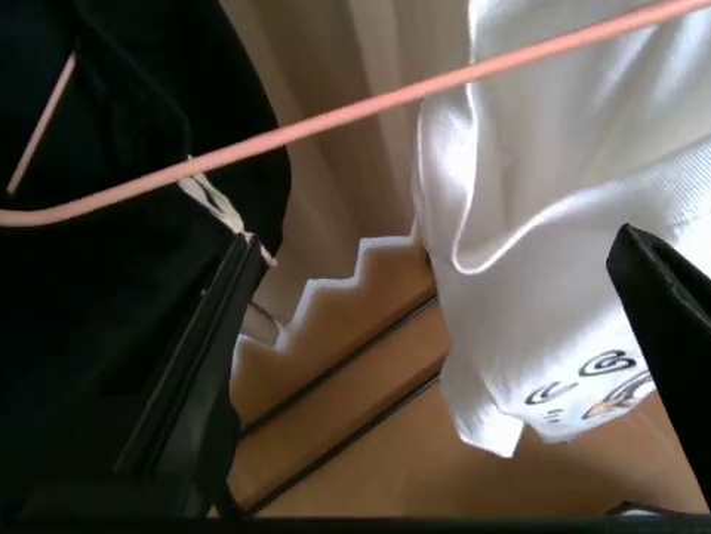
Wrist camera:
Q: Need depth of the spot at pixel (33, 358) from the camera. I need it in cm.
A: 27.6 centimeters
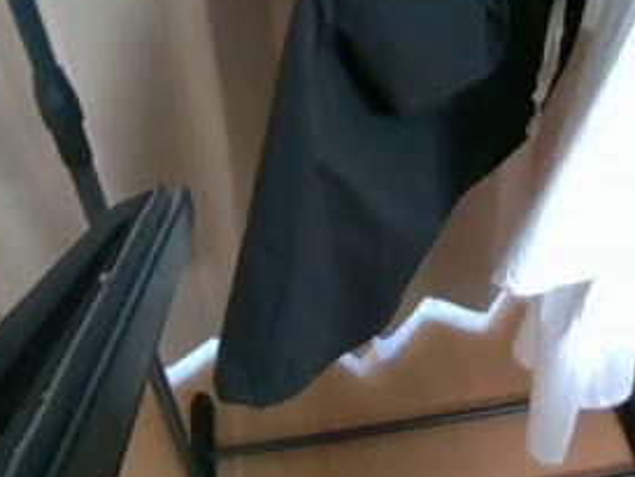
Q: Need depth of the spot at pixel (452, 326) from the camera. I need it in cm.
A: 145.5 centimeters
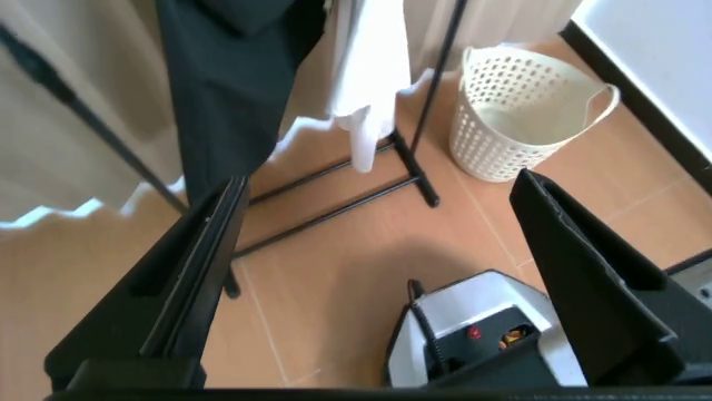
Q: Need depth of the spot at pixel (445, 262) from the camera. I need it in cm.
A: 120.7 centimeters
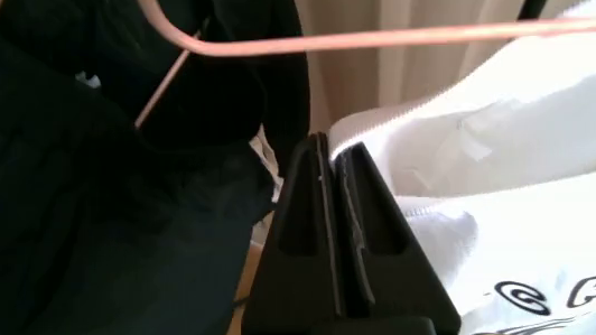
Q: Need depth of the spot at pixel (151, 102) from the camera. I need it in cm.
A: 30.5 centimeters
